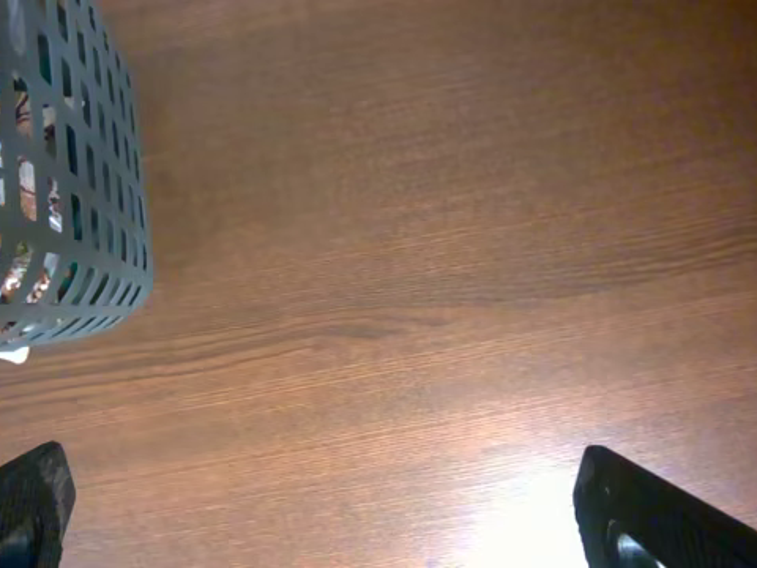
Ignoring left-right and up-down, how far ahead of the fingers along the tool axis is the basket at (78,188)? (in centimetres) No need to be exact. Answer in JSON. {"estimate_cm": 17}
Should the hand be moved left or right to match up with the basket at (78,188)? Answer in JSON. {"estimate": "left"}
